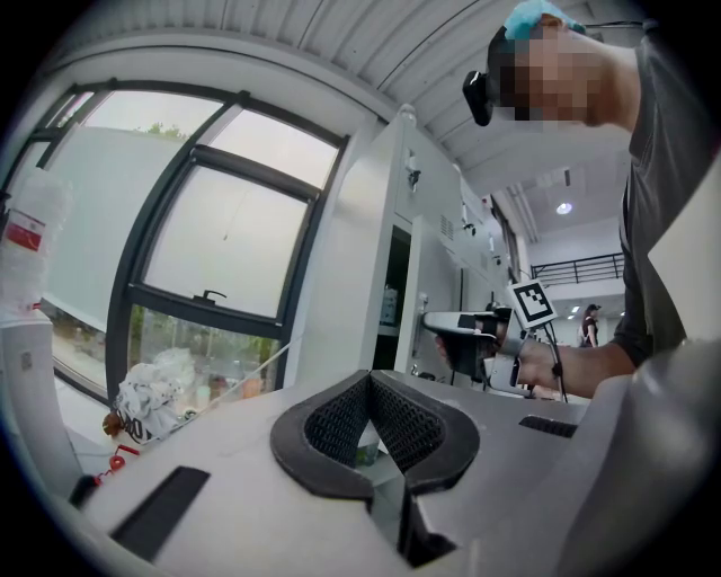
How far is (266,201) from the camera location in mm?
848

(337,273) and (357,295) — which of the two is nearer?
(357,295)

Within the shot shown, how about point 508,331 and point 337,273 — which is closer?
point 508,331

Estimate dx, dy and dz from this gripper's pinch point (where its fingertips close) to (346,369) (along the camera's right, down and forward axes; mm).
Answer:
(-43, 99, 187)

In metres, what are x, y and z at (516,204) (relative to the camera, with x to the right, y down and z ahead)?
(4.250, -2.315, 3.589)

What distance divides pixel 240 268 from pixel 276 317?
0.316 m

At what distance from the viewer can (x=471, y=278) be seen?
1.690ft

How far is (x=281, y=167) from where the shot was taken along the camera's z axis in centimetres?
90.4

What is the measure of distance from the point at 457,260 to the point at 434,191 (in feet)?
0.739

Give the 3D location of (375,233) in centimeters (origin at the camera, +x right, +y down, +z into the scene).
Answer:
(2.1, -10.7, 33.7)

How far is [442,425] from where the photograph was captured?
0.178 ft

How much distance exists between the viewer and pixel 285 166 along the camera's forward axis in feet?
3.021

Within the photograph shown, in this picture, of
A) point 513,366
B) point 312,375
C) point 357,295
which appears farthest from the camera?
point 312,375

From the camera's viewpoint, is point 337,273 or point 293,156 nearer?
point 337,273

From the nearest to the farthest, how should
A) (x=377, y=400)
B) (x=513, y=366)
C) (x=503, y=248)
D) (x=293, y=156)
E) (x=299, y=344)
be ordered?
(x=377, y=400) → (x=513, y=366) → (x=299, y=344) → (x=503, y=248) → (x=293, y=156)

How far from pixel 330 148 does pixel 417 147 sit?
1038mm

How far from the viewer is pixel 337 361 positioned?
1.092 ft

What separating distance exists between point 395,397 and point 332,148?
5.256 feet

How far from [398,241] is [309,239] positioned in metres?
0.671

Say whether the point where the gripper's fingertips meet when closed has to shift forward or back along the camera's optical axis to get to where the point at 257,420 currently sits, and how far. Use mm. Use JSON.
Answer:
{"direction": "back", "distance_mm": 57}

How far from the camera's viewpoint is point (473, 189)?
1.479m

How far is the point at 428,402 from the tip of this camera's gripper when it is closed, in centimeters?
4.7

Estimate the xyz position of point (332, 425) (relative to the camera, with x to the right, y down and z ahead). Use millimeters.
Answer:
(-16, 69, 71)

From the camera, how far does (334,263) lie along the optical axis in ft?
1.652

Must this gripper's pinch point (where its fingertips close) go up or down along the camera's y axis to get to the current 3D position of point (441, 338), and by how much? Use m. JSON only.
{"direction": "down", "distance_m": 0.034}

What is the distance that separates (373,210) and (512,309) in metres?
0.332

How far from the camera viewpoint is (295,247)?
914mm
